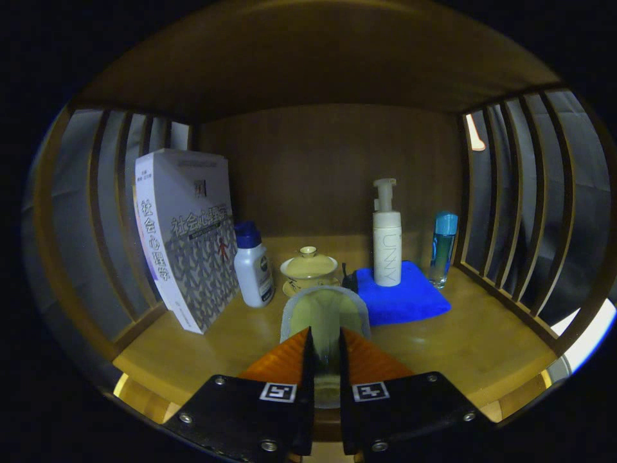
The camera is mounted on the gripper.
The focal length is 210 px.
Give the 3D distance separating the blue cloth near (405, 297) and the blue cap near (248, 233).
(1) 0.22 m
(2) 0.11 m
(3) 0.03 m
(4) 0.06 m
1
Give the 3D distance separating the wooden countertop near (472, 347) and the big grey-white book near (185, 235).
(1) 0.05 m
(2) 0.36 m
(3) 0.09 m
(4) 0.18 m
2
Give the 3D distance separating the surface at (221, 328) and the white pump bottle near (387, 240).
(1) 0.97 m
(2) 0.51 m
(3) 0.14 m
(4) 0.26 m
4
Give the 3D distance separating the cream lidded tea bowl near (308, 267) and the surface at (282, 348).
(1) 0.09 m
(2) 0.17 m
2
Give the 3D distance separating the surface at (502, 227) and the surface at (301, 187).
(1) 2.44 m
(2) 1.52 m
(3) 0.95 m
3
Give the 3D distance separating the surface at (345, 203) and the surface at (291, 241).
(1) 0.22 m
(2) 0.12 m
2
please estimate depth for the surface at (282, 348)
(1) 1.00 m
(2) 0.23 m
(3) 0.48 m
(4) 0.11 m
4
Find the distance between the blue cloth near (405, 297) and the camera.
(1) 0.24 m
(2) 0.14 m
1
